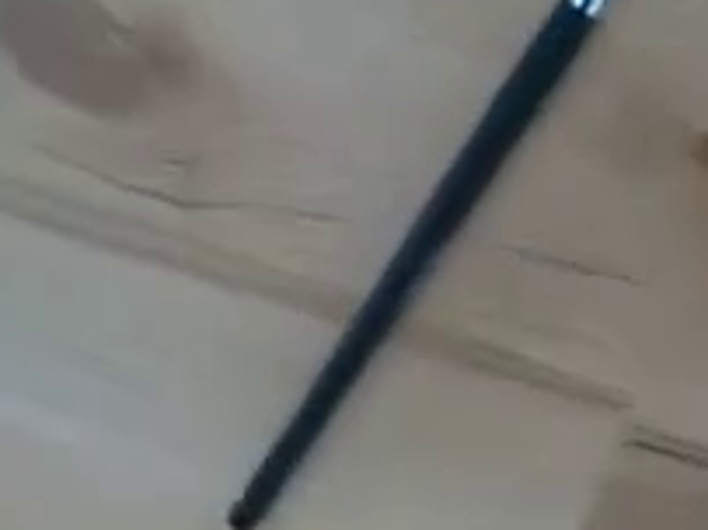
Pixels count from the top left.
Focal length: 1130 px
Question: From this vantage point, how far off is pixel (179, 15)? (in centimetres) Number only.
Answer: 19.2

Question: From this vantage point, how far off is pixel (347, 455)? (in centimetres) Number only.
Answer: 19.7

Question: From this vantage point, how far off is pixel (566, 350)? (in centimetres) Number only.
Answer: 18.4

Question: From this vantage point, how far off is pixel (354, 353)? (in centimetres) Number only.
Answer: 19.3

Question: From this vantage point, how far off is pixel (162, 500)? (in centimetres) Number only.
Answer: 20.8

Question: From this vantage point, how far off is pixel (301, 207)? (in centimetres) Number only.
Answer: 19.2

